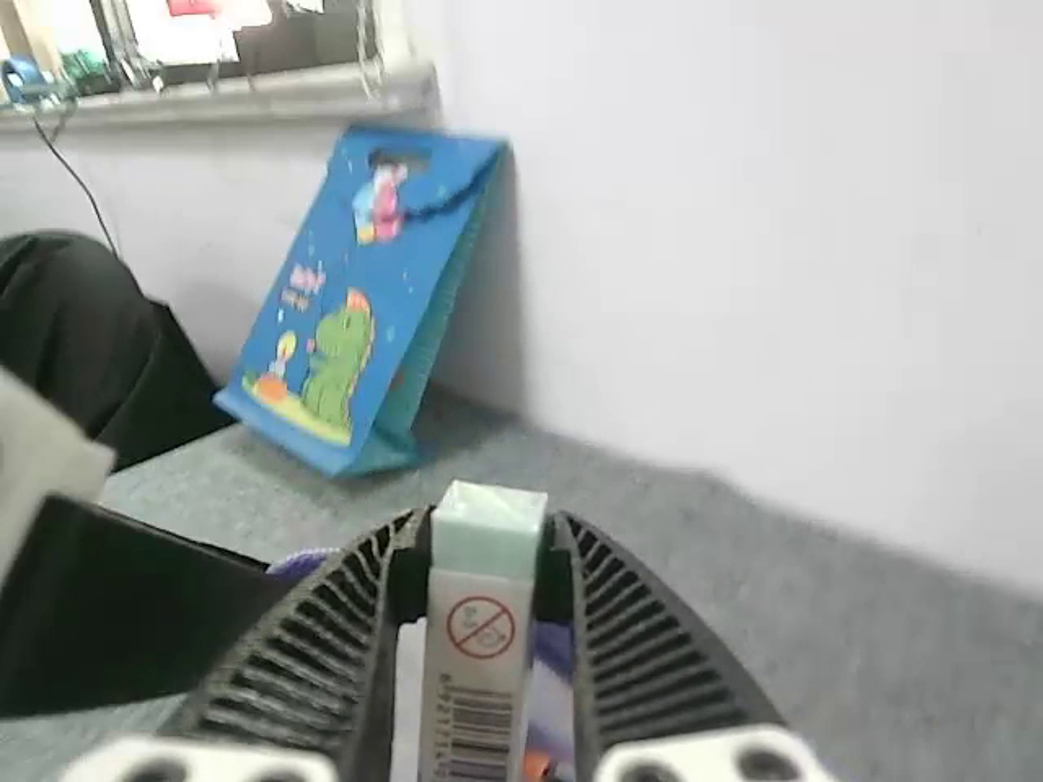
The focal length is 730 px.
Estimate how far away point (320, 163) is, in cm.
71.9
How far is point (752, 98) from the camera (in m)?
0.407
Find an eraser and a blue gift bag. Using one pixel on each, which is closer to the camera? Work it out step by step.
Eraser: pixel (476, 626), depth ~ 11.8 cm
Blue gift bag: pixel (362, 311), depth ~ 54.2 cm
Comparison: 11.8 < 54.2
Closer to the camera: eraser
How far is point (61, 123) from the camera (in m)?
1.130
